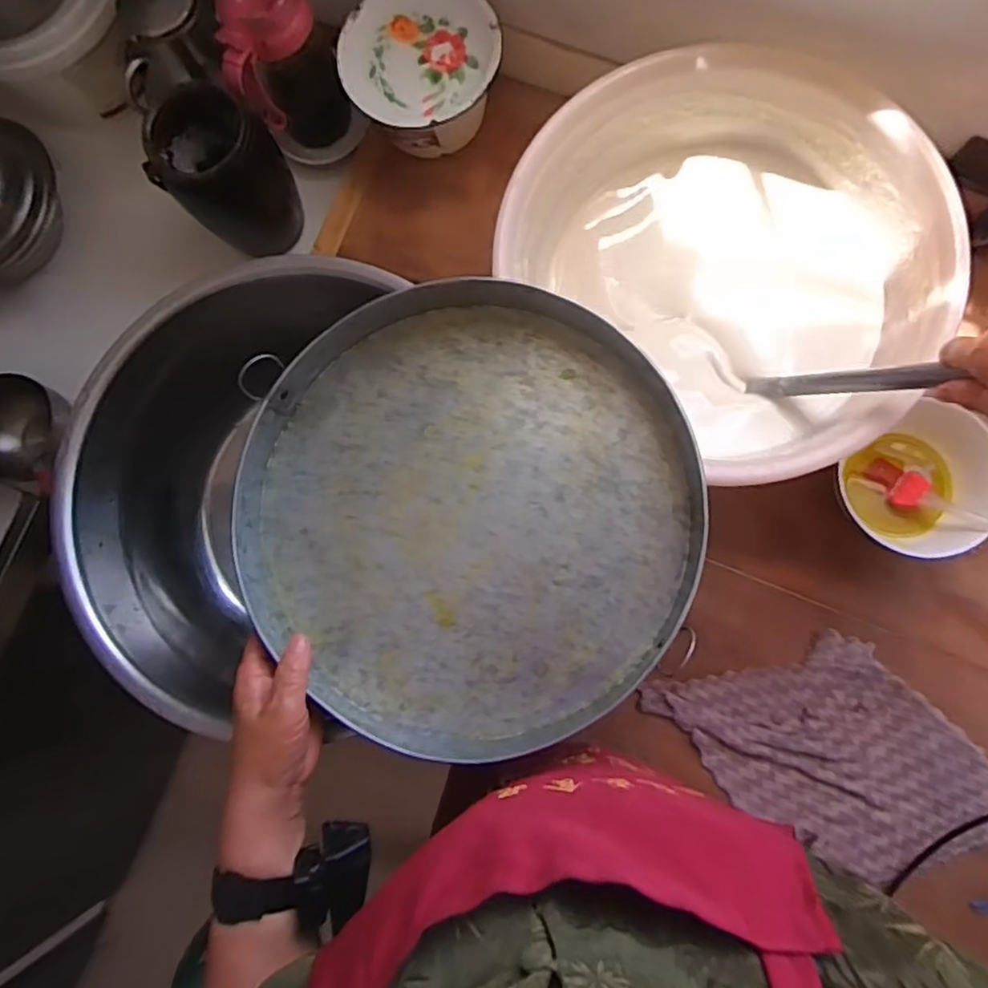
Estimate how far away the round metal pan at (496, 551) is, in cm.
45.6
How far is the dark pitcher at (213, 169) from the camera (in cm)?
63.2
